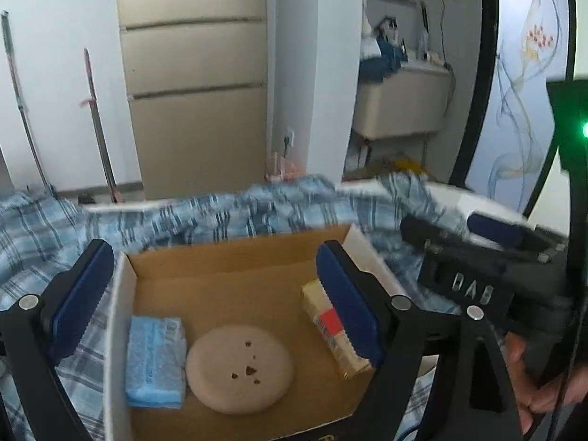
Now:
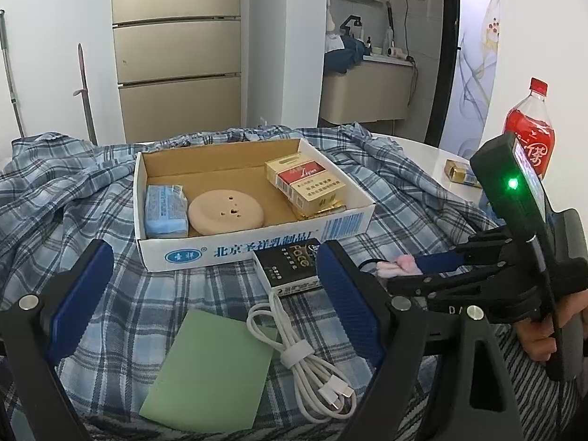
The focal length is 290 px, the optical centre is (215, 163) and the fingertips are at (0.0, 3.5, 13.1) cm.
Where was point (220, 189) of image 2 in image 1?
[234, 324]
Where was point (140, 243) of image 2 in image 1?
out of view
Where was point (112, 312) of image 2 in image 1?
out of view
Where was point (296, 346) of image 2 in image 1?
out of view
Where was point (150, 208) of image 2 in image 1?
[131, 365]
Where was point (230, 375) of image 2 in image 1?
out of view
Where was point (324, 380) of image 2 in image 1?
out of view
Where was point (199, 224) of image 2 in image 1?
[200, 393]
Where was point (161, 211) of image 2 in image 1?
[146, 375]
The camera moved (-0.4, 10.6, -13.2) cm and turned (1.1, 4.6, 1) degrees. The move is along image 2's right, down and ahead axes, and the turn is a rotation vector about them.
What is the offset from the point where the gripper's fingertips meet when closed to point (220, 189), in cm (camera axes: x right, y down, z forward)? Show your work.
Match in image 1: (234, 324)
Lens distortion: too large to triangulate
Depth by eye ≈ 34.0 cm
Right of the camera = (x − centre x) × depth / focal length = (220 − 215) × 34.0 / 290 = 0.6 cm
Down from the camera = (y − centre y) × depth / focal length = (189 − 163) × 34.0 / 290 = 3.0 cm
From the fingertips = (right, down, depth) − fingertips = (0.6, 3.0, 34.0) − (0.0, 3.5, 13.1) = (0.6, -0.5, 20.9) cm
Between the fingers? no
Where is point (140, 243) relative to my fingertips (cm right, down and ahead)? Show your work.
Match in image 1: out of view, so can't triangulate
Depth by eye ≈ 22.4 cm
Right of the camera ≈ -6.1 cm
Down from the camera ≈ 6.5 cm
From the fingertips = (right, down, depth) − fingertips = (-6.1, 6.5, 22.4) − (0.0, 3.5, 13.1) = (-6.1, 3.0, 9.3) cm
Between the fingers? no
